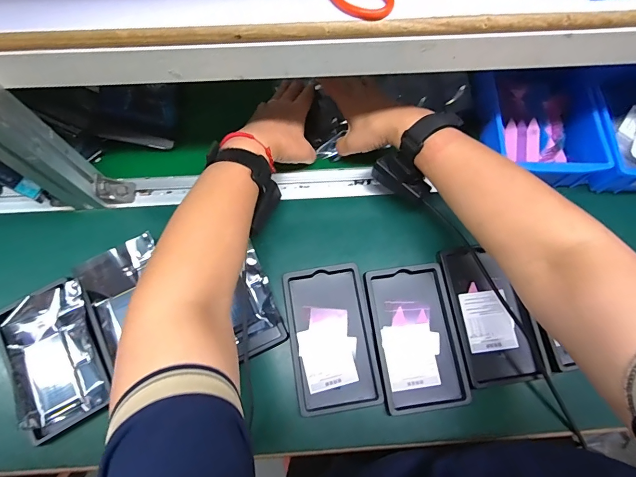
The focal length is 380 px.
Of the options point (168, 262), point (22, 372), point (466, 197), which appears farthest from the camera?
point (22, 372)

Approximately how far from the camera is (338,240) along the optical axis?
1.609 feet

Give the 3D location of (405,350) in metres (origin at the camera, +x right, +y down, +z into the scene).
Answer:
(0.101, 0.129, 0.432)

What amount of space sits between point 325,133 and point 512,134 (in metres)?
0.251

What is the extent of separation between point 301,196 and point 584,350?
1.122 ft

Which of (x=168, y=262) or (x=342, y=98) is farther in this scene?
(x=342, y=98)

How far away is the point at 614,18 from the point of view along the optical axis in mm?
310

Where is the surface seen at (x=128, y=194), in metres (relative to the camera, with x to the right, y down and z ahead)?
(-0.248, -0.058, 0.491)

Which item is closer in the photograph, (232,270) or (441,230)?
(232,270)

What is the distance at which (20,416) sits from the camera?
1.294 ft

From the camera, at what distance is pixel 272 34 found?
301 mm

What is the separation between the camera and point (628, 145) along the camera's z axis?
1.584 ft

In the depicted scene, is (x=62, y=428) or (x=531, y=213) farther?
(x=62, y=428)

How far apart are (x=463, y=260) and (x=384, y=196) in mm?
130

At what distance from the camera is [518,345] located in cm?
43.4

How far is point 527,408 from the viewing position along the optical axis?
1.420 ft

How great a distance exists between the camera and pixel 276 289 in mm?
446

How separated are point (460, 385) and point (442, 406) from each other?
30 millimetres

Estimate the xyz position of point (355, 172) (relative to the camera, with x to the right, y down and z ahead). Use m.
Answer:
(0.052, -0.091, 0.514)

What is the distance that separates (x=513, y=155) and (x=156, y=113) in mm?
480

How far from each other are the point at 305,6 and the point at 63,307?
0.413 metres

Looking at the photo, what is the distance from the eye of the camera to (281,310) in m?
0.440

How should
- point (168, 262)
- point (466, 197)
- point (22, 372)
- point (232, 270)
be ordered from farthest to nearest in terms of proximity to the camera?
point (22, 372) → point (466, 197) → point (232, 270) → point (168, 262)
